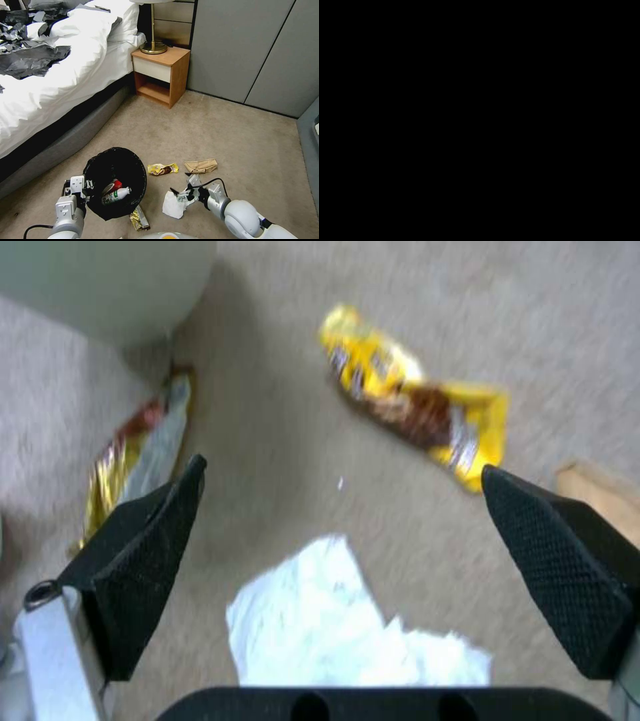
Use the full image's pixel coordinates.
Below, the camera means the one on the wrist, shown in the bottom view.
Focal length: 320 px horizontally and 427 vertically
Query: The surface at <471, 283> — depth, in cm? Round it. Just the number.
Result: 37
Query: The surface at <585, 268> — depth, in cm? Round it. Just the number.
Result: 36
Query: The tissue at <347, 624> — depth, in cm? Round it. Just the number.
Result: 25
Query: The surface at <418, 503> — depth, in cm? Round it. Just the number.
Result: 28
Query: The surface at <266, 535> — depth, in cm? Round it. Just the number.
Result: 27
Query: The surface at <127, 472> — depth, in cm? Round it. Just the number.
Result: 29
